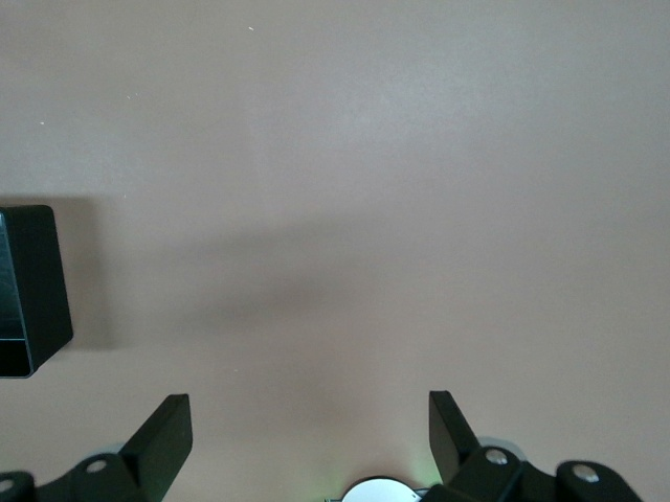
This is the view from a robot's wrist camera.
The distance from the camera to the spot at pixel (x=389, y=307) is 0.635 meters.
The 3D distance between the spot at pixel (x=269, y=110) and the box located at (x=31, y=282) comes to 0.407 meters.
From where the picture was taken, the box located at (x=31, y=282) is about 0.553 meters away.
